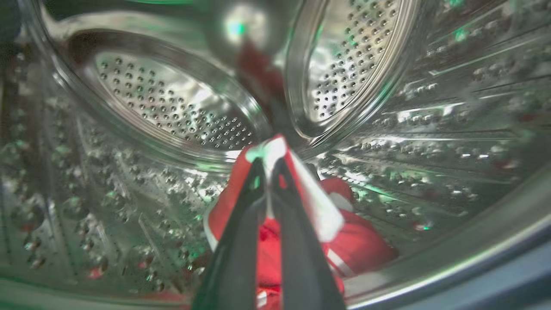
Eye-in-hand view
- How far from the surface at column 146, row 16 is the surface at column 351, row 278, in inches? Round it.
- Approximately 15 in.
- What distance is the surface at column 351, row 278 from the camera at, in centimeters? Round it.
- Approximately 20 cm.
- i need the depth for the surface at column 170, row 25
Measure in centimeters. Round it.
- Approximately 29 cm.
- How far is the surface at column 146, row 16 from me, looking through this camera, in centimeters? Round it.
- Approximately 27 cm.
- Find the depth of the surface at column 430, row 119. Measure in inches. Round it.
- Approximately 12 in.
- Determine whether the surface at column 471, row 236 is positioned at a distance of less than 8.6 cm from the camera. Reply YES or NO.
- NO.
